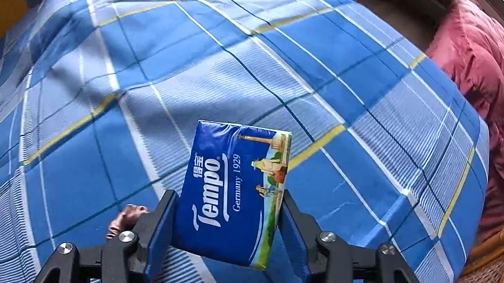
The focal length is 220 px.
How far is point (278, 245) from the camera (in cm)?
14.2
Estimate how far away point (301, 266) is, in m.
0.069
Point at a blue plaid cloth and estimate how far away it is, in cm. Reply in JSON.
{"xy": [196, 66], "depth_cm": 23.1}
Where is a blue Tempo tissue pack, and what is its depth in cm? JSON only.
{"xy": [235, 190], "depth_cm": 10.2}
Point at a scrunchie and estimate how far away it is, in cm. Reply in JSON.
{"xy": [127, 218], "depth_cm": 14.9}
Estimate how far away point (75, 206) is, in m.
0.166
